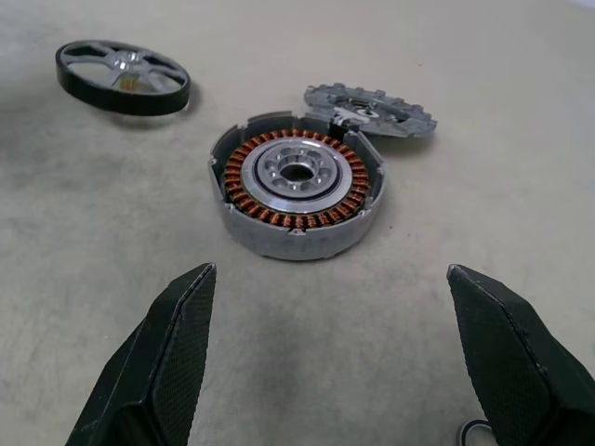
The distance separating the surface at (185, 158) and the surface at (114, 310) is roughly 10.1 centimetres.
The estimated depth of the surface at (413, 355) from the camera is 14.4 centimetres.
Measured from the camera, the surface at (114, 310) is 14.7 centimetres away.
